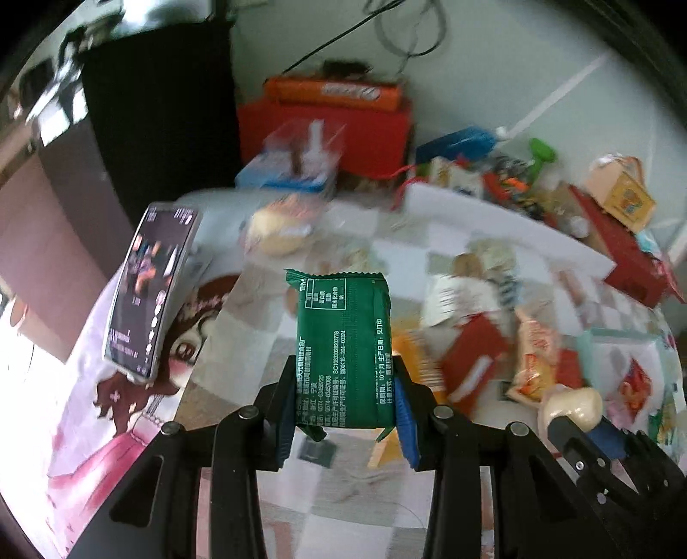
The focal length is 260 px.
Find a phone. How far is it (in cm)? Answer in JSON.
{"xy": [141, 311], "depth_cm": 18.4}
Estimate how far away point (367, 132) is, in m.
0.367
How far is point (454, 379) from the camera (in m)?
0.177
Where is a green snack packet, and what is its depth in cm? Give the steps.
Location: (344, 375)
Edges: (296, 350), (390, 346)
Span in the image = √((390 - 296)² + (350 - 346)²) = 94 px
Actual span ≈ 3.9 cm
Distance = focal length × actual span / span in the image = 260 × 3.9 / 94 = 10.8 cm
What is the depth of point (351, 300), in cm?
11.6
